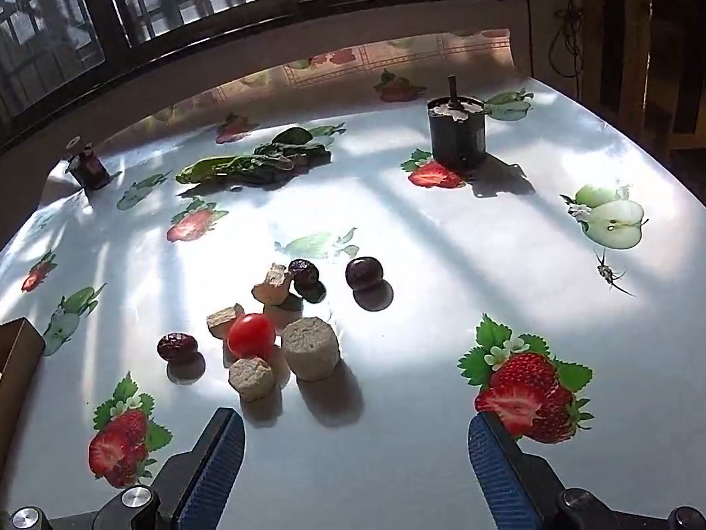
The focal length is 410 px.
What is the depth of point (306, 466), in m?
0.21
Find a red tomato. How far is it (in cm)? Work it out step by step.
Location: (251, 338)
Endpoints: (250, 356), (251, 313)
Span in the image = √((251 − 250)² + (356 − 313)²) = 43 px
Physical span ≈ 2.7 cm
Distance = focal length × physical span / span in the image = 410 × 2.7 / 43 = 25.7 cm
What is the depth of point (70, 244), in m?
0.47
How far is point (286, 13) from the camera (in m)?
1.07
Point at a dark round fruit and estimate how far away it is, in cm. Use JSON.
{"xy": [362, 271], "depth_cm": 28.4}
